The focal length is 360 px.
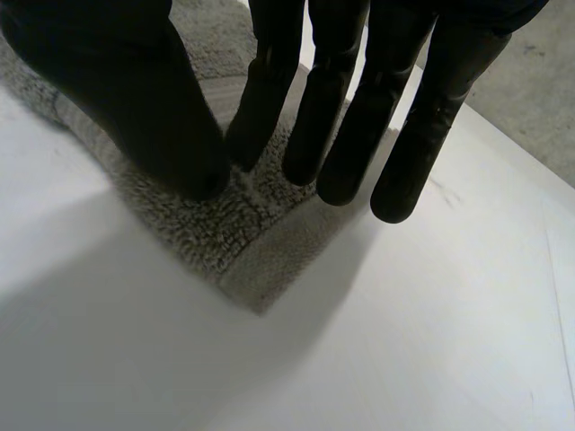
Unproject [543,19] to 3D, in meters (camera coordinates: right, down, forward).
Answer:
(0.361, -0.270, 0.490)

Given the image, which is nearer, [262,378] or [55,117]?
[262,378]

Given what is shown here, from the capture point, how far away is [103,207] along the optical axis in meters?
0.117

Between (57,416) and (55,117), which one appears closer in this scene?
(57,416)

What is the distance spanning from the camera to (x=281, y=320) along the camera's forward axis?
123mm

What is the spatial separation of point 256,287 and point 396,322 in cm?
6.5

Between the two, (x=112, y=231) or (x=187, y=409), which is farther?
(x=112, y=231)

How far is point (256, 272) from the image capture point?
0.422ft

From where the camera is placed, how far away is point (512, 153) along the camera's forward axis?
495 mm

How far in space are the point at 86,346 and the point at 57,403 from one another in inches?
0.54

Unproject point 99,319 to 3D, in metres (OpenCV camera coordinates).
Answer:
(-0.051, 0.029, 0.096)

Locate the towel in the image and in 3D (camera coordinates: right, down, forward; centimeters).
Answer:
(207, 234), at (-2.8, 0.8, 12.8)

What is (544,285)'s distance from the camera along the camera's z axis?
9.60 inches

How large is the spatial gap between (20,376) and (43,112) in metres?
0.095

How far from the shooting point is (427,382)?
0.137 m

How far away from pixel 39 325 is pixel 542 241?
0.352 metres

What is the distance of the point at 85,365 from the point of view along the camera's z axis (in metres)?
0.088

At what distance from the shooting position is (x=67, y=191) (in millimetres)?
115
